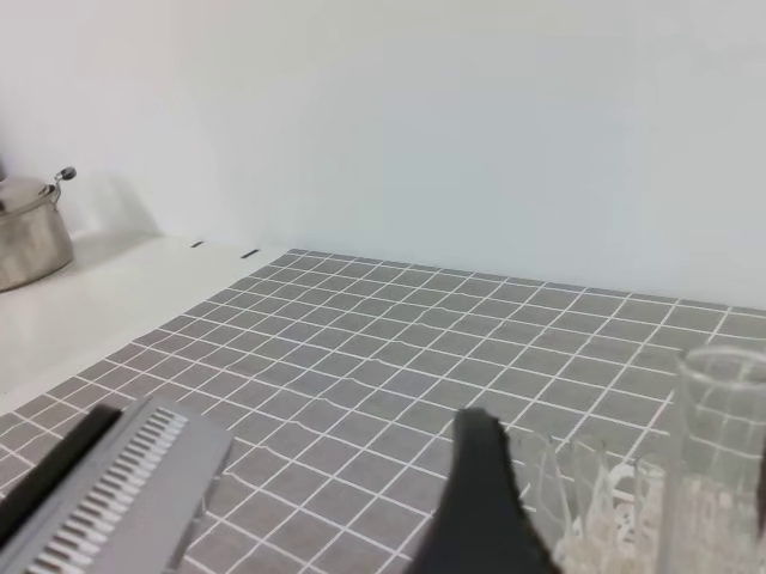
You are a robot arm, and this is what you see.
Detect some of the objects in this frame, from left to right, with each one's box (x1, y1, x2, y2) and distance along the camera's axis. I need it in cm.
- silver metal pot: [0, 167, 77, 292], 113.2 cm
- clear glass: [518, 433, 572, 566], 47.9 cm
- clear glass: [572, 435, 616, 574], 39.1 cm

